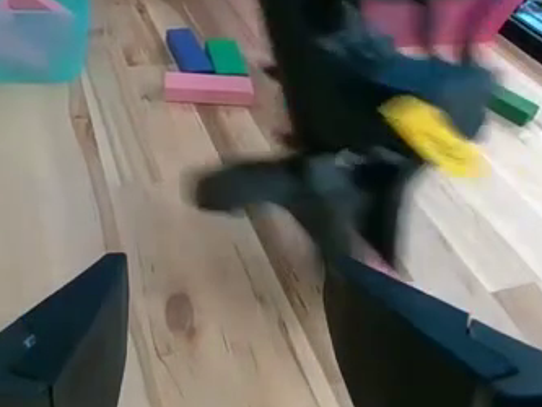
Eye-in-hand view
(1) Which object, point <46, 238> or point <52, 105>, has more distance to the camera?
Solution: point <52, 105>
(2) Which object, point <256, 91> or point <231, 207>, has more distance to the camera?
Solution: point <256, 91>
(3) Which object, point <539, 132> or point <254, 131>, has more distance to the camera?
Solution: point <539, 132>
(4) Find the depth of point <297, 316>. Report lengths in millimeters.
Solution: 314 millimetres
